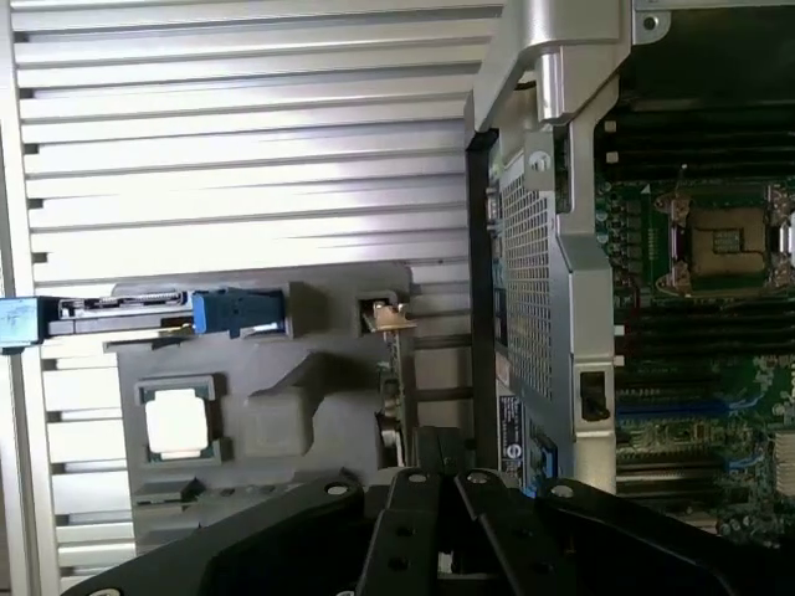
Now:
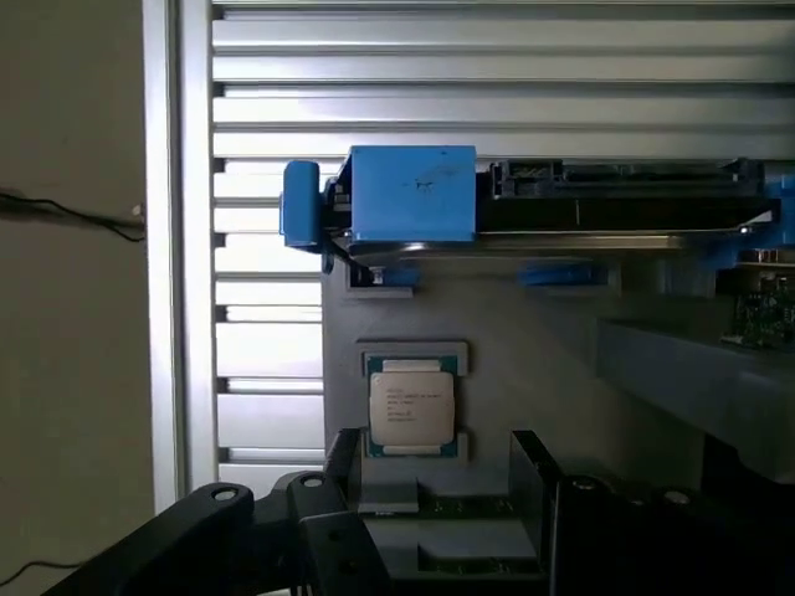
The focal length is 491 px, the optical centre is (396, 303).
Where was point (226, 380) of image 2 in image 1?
[59, 413]
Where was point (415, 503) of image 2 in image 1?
[178, 492]
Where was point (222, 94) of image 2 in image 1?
[38, 208]
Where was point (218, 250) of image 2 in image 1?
hidden
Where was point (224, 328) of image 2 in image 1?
[52, 374]
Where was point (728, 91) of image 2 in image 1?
[396, 183]
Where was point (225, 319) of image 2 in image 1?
[55, 368]
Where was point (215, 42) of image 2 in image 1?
[29, 173]
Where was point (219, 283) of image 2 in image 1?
[45, 343]
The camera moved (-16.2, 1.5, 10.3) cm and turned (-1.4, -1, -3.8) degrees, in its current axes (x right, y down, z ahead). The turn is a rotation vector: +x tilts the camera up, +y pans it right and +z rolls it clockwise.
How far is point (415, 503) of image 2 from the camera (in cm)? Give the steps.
Same point in image 1: (178, 492)
Lens distortion: small
With the camera's turn undone = (178, 492) rotated by (1.4, 1, 3.8) degrees = (179, 463)
Shift in x = 179 − 415 = -236 px
Pixels from centre = 179 − 396 = -217 px
Depth = (focal length × move right − pixels from centre × move ahead) ÷ shift = (491 × (-16.2) − (-217) × 10.3) ÷ (-236) = (-7954.2 − (-2235.1)) ÷ (-236) = -5719.1 ÷ (-236) = 24.2 cm
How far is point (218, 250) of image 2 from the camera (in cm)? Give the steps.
Same point in image 1: hidden, so can't triangulate
Depth by eye ≈ 26.1 cm
